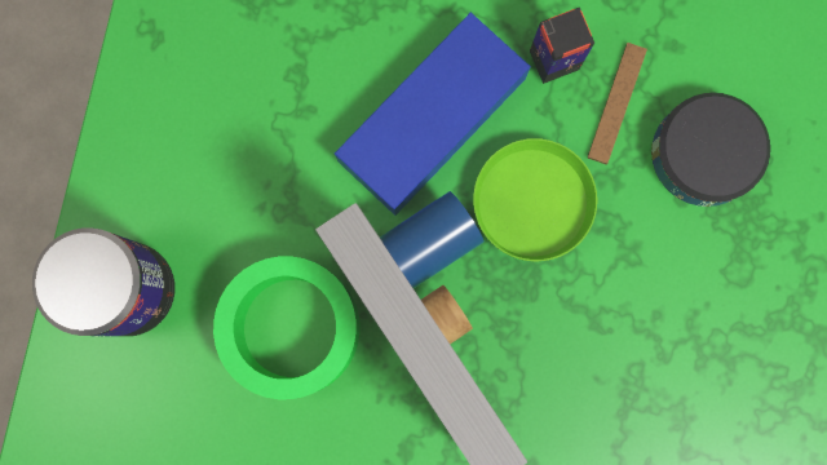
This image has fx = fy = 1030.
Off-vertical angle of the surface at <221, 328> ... 90 degrees
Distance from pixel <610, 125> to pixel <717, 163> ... 8.8 centimetres
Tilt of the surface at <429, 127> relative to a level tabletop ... 0 degrees
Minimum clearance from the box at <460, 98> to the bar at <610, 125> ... 6.7 centimetres
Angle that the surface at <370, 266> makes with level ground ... 0 degrees
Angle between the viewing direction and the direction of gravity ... 6 degrees
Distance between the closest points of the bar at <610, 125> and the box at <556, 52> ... 2.9 centimetres
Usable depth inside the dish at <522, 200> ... 1.9 centimetres
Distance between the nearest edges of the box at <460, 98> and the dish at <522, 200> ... 2.4 centimetres
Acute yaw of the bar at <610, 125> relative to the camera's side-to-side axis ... 70 degrees
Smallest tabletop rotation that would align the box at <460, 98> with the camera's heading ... 47 degrees
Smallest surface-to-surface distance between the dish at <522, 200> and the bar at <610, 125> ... 1.3 centimetres
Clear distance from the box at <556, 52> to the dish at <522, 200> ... 5.0 centimetres
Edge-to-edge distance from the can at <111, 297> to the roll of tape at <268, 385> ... 4.3 centimetres
